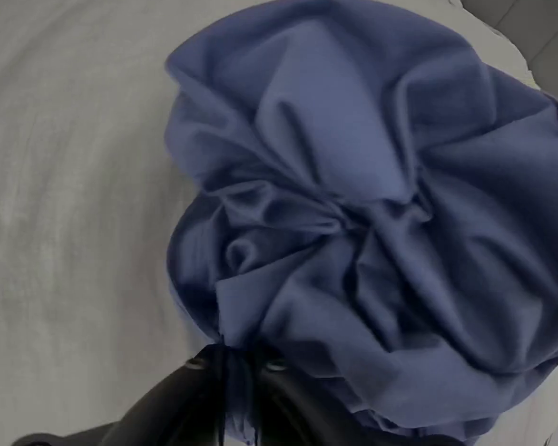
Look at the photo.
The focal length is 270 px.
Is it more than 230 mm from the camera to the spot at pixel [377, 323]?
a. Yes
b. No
b
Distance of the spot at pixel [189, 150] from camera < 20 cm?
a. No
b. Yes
b
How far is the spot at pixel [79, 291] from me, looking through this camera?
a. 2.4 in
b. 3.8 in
b
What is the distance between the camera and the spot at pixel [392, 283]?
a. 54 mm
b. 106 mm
b
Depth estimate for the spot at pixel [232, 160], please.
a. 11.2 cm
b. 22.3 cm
a
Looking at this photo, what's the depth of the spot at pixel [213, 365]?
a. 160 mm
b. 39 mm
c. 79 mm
c
